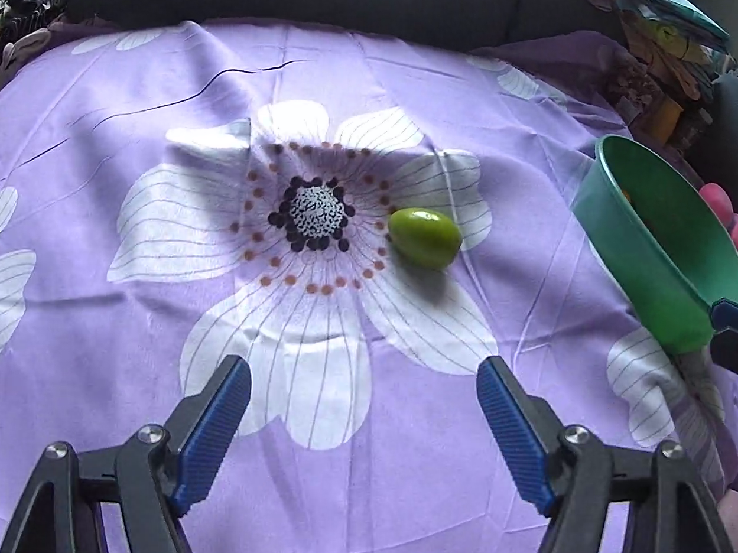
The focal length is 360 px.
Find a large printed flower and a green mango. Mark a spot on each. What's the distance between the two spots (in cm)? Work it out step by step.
Large printed flower: pixel (289, 207), depth ~ 19.7 cm
Green mango: pixel (424, 236), depth ~ 19.7 cm
Difference across the image ~ 7.6 cm
Depth difference = 19.7 - 19.7 = 0.0 cm
Straight-line distance = sqrt(difference across the image**2 + depth difference**2) = sqrt(7.6**2 + 0.0**2) = 7.6 cm
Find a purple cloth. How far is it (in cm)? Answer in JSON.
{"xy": [102, 239], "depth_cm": 15.6}
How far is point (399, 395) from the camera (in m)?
0.164
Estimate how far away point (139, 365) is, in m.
0.120
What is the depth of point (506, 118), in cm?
35.2
